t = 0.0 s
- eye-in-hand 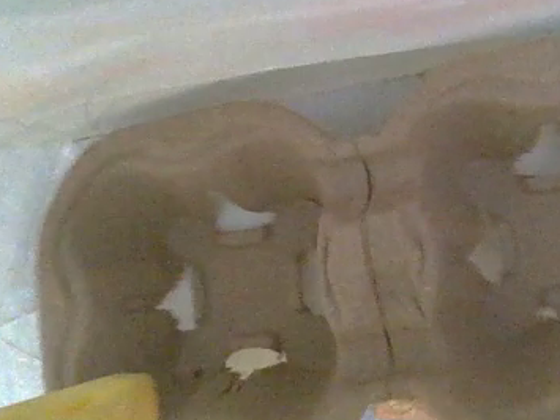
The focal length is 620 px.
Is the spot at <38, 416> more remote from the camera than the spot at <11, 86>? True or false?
false
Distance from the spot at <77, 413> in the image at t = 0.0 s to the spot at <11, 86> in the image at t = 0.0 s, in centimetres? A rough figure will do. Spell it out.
nineteen centimetres
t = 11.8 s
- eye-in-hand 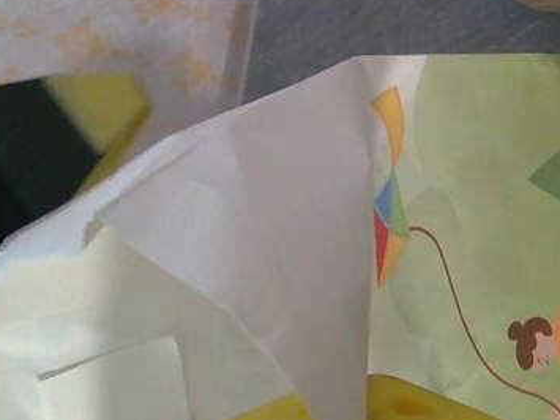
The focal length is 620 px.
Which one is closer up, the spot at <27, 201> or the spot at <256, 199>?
the spot at <256, 199>
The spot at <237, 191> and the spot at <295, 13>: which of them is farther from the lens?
the spot at <295, 13>
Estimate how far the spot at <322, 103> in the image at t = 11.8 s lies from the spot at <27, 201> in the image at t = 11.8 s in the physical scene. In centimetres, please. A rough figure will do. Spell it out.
eighteen centimetres
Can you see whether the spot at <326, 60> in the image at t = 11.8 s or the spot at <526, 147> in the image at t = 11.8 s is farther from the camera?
the spot at <326, 60> in the image at t = 11.8 s
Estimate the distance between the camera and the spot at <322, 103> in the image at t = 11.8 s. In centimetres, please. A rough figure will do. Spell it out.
nine centimetres
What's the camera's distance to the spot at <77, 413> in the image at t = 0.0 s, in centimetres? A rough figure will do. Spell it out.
eight centimetres
